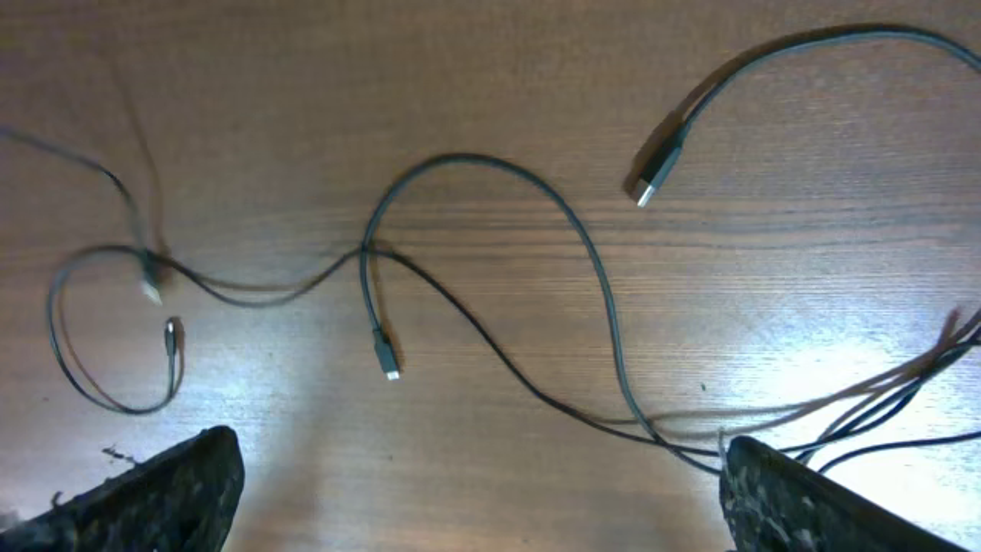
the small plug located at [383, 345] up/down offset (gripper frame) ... 4.8 inches down
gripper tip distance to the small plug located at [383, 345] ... 10.7 inches
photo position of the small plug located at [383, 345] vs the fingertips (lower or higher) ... higher
